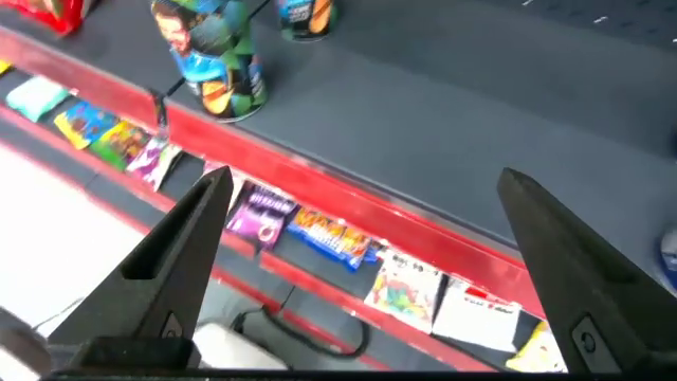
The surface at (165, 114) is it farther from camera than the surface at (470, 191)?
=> Yes
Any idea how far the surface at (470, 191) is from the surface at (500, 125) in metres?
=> ~0.081 m
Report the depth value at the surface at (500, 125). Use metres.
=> ~0.310 m
